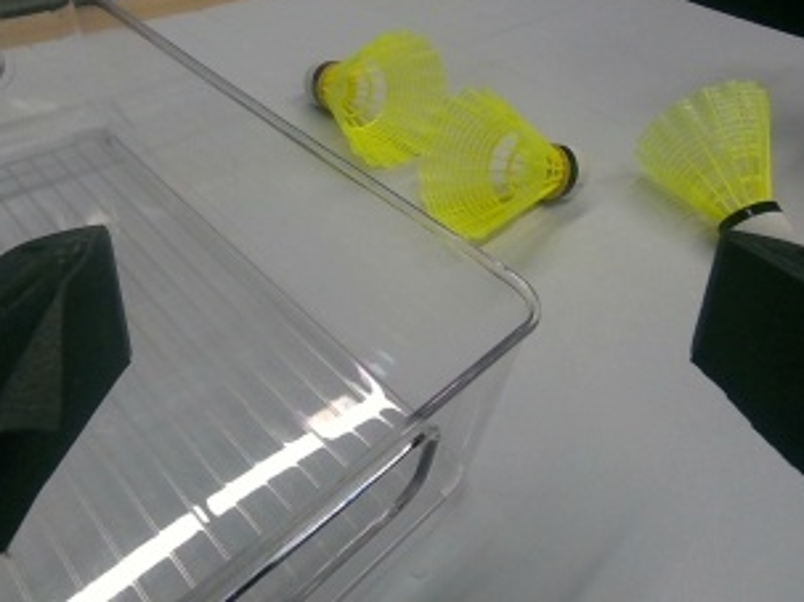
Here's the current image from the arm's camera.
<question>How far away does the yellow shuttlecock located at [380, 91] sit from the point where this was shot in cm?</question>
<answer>28.4</answer>
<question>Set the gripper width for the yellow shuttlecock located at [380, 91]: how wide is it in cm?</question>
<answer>5.9</answer>
